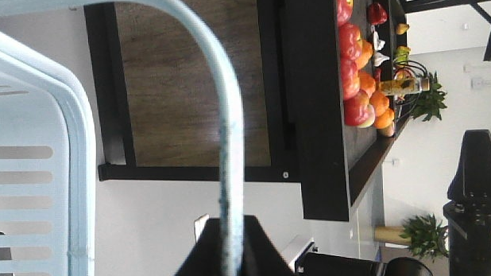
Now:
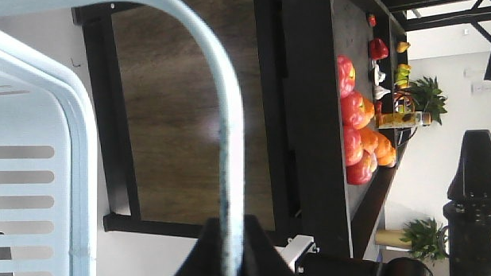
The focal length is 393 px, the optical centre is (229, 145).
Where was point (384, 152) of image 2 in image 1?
[383, 110]
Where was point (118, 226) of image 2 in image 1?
[113, 175]
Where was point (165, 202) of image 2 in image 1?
[160, 146]
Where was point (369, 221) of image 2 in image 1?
[365, 170]
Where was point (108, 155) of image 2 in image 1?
[104, 105]
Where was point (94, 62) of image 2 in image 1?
[92, 11]
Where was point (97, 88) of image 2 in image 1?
[94, 37]
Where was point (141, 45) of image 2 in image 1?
out of view
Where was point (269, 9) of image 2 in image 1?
out of view
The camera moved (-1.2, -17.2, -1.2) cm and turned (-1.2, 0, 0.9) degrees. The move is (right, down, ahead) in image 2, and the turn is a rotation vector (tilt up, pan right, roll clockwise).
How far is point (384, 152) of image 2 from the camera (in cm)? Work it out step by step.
In image 1: (383, 110)
Lens distortion: small
With the camera's turn undone = (383, 110) rotated by (1.2, 0, -0.9) degrees = (383, 99)
Shift in y = 99 - 152 = -53 px
Pixels from centre = 99 - 145 = -46 px
Depth = (focal length * move down - pixels from centre * move ahead) / shift = (393 * (-17.2) - (-46) * (-1.2)) / (-53) = (-6759.6 - 55.2) / (-53) = -6814.8 / (-53) = 128.6 cm
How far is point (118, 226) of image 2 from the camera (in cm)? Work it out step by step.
In image 1: (113, 175)
Lens distortion: small
With the camera's turn undone = (113, 175) rotated by (1.2, 0, -0.9) degrees = (114, 169)
Shift in y = 169 - 226 = -57 px
Pixels from centre = 169 - 145 = 24 px
Depth = (focal length * move down - pixels from centre * move ahead) / shift = (393 * (-17.2) - 24 * (-1.2)) / (-57) = (-6759.6 - (-28.8)) / (-57) = -6730.8 / (-57) = 118.1 cm
